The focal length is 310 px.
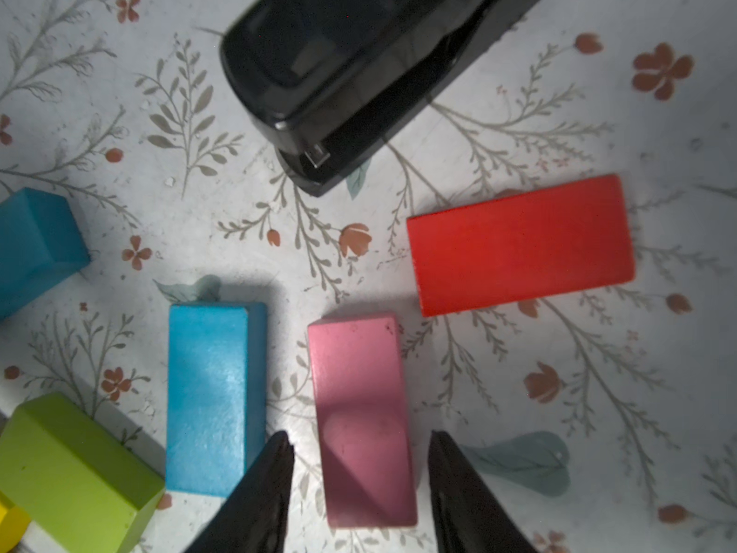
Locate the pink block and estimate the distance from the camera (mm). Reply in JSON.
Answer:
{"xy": [363, 418], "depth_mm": 98}

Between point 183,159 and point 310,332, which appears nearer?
point 310,332

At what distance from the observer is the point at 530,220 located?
0.091 meters

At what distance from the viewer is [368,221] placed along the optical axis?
11.2 cm

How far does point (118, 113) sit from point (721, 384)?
0.757 feet

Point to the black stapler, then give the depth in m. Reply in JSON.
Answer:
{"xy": [350, 78], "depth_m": 0.069}

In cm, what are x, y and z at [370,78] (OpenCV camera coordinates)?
(0.0, -4.4, 7.4)

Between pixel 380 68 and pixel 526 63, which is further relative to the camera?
pixel 526 63

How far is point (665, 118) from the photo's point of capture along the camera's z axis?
10.0cm

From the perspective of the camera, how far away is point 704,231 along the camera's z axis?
99 mm

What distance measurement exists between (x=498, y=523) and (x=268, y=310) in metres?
0.090

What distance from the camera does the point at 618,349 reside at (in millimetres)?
102

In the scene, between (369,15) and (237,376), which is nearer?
(369,15)

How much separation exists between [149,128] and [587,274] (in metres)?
0.162

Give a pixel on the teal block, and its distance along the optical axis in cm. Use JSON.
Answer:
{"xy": [2, 257], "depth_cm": 11.3}

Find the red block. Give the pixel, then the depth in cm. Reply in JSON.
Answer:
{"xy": [519, 243], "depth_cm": 9.2}

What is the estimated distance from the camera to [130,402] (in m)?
0.124

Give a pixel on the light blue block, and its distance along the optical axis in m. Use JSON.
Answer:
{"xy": [216, 399], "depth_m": 0.104}

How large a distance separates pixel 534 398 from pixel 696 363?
4.9cm

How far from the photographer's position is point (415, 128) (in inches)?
4.31

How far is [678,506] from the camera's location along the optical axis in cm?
10.1

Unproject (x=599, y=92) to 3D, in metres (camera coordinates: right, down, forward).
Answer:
(0.075, -0.056, 0.102)
